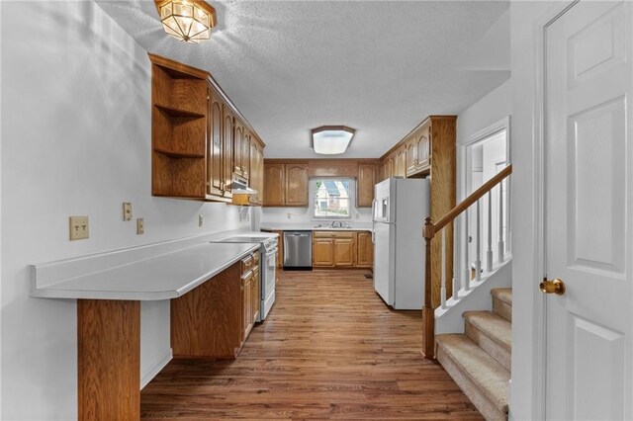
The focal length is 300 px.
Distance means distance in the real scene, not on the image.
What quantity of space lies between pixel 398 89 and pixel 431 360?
2.38 meters

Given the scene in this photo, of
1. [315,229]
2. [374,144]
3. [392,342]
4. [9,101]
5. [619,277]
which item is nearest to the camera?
[619,277]

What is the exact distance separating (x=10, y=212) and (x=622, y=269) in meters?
2.25

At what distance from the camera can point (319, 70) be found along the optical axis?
240 centimetres

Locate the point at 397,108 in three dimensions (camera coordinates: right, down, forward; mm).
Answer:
(874, -1111, 3283)

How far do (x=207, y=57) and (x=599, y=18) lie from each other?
2.18 m

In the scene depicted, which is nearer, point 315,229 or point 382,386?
point 382,386

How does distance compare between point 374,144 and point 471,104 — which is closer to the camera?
point 471,104

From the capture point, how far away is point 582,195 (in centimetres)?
114

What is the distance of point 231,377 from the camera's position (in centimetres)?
222

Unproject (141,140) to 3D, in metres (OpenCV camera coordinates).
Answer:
(-1.24, -0.50, 2.15)

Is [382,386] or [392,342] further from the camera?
[392,342]

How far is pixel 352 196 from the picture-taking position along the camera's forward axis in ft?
22.6

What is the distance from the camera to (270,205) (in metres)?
6.66

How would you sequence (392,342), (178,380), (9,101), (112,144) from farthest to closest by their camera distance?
(392,342)
(178,380)
(112,144)
(9,101)

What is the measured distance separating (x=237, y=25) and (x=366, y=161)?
192 inches

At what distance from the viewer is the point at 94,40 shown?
1.67 metres

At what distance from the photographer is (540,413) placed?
4.31 feet

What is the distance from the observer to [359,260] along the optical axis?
626 cm

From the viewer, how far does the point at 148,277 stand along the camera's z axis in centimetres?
157

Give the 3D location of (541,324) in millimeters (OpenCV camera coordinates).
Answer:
(977, 496, 1314)

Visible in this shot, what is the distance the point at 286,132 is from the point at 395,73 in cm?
215

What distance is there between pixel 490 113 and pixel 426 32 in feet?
4.83
